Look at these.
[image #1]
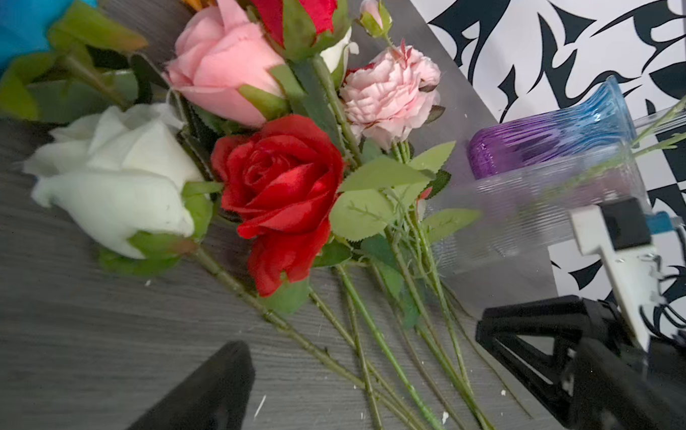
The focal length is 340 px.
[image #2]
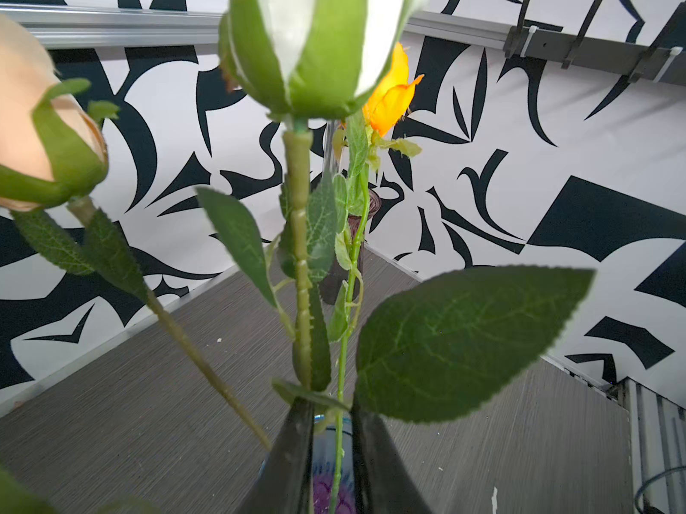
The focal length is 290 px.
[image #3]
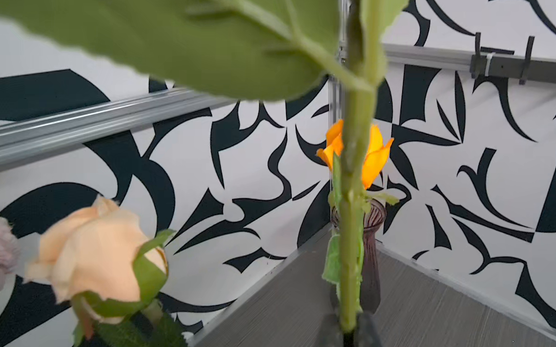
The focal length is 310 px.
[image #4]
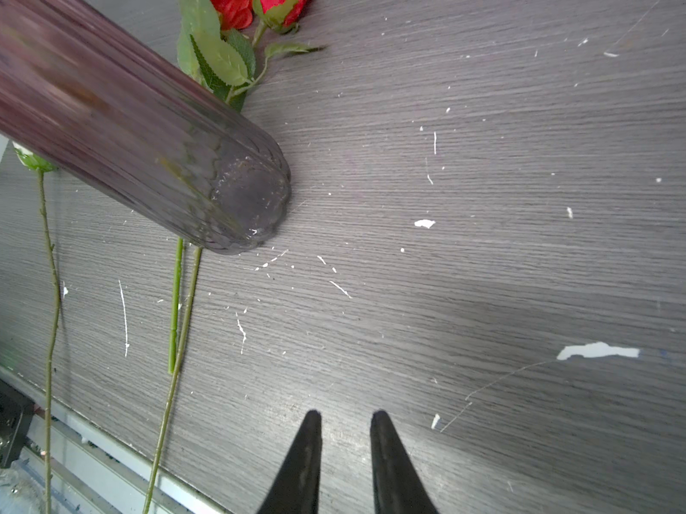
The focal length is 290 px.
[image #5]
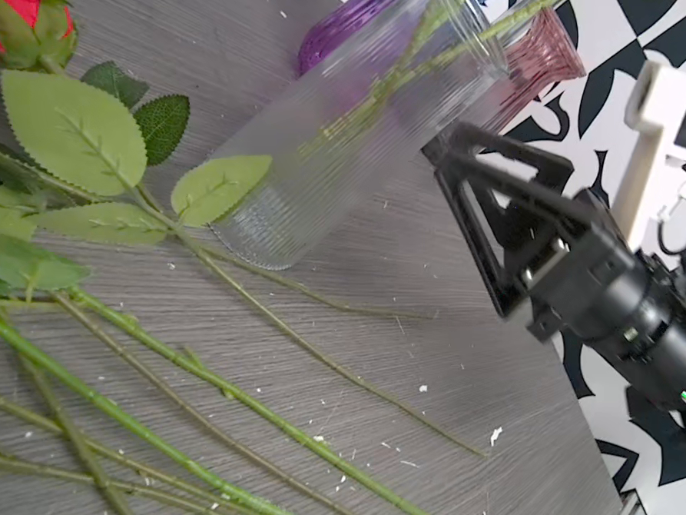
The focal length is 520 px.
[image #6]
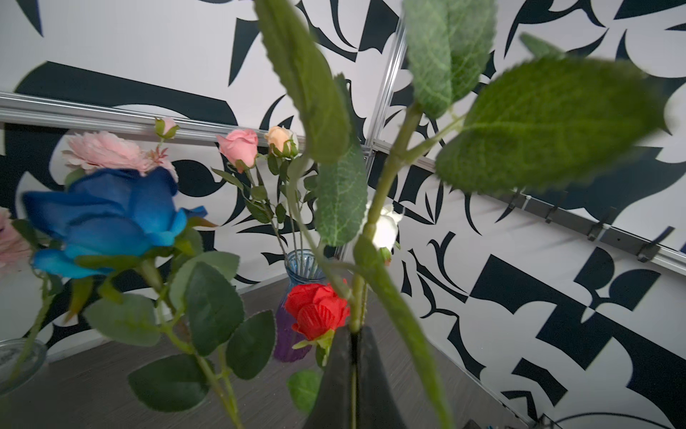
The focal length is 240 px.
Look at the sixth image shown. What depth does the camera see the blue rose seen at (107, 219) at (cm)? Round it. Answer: 11
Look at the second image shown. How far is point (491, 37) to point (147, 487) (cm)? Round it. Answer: 76
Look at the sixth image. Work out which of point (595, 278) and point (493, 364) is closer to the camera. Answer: point (595, 278)
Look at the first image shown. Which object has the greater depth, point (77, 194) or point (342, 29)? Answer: point (342, 29)
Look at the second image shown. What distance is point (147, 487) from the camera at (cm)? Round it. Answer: 35
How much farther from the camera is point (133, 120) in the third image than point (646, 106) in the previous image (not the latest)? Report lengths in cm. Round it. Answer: 21
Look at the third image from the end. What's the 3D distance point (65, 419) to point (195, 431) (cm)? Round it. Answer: 18
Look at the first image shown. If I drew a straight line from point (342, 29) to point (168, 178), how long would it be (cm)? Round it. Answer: 10
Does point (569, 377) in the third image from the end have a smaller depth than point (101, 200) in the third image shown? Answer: yes
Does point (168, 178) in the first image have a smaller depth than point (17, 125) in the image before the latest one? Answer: yes
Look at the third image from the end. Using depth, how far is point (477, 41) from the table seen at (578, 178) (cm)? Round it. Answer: 12
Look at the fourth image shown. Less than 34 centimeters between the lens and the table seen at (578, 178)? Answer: yes
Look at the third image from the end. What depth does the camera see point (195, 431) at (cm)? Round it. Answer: 23
